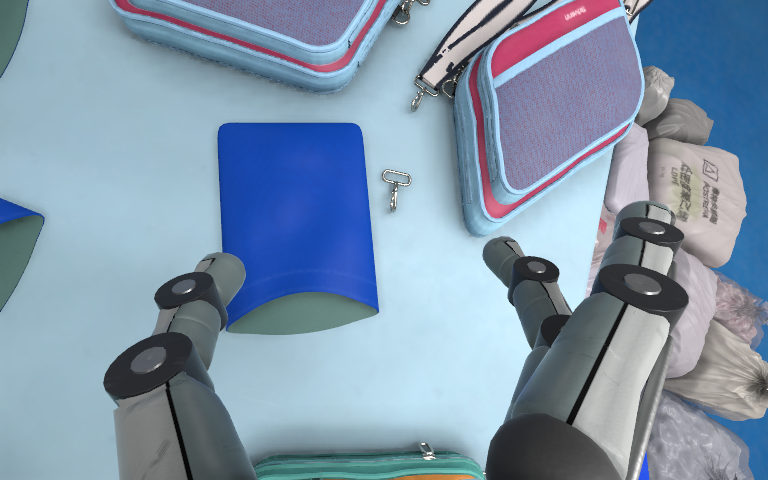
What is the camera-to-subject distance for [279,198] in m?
0.323

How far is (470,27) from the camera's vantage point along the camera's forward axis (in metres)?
0.403

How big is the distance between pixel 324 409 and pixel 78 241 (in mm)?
279

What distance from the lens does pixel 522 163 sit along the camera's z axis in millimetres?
324

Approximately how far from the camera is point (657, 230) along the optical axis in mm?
81

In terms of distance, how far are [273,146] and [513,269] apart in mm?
294

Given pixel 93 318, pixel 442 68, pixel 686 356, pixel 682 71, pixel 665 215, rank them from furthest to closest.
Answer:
pixel 682 71, pixel 686 356, pixel 442 68, pixel 93 318, pixel 665 215

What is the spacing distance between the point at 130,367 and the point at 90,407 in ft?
1.029

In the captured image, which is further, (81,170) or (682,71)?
(682,71)

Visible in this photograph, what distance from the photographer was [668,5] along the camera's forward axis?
4.952 feet

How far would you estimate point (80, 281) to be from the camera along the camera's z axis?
293 millimetres

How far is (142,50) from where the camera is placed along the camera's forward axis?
0.326m

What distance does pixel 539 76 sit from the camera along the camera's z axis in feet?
1.079

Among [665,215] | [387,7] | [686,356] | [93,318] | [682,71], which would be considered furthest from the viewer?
[682,71]

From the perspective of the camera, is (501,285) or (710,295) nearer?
(501,285)

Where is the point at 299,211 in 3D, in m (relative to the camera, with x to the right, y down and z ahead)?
(-0.086, -0.029, 0.327)

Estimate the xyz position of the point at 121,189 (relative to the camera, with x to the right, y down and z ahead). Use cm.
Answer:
(-25.2, -4.8, 30.8)

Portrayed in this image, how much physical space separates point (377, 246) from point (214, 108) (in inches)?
8.75

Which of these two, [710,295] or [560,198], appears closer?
[560,198]

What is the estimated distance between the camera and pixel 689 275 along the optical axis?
1065 millimetres

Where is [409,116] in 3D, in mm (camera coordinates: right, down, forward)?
(30, -144, 376)

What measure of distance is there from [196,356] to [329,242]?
245mm

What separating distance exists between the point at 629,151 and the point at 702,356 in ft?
2.433
